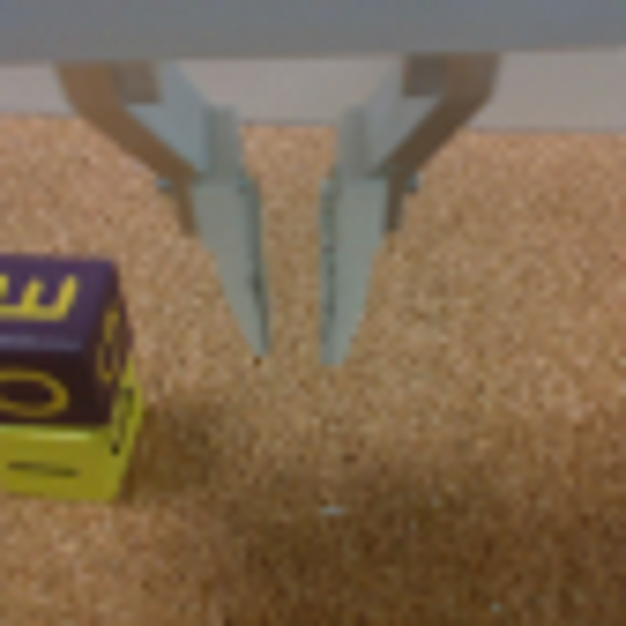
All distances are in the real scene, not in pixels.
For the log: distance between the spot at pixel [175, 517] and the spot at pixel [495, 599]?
Close to 95 millimeters.

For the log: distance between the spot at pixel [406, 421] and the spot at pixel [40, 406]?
Close to 115 millimeters.

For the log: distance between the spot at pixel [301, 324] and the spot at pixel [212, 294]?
Close to 37 millimeters.

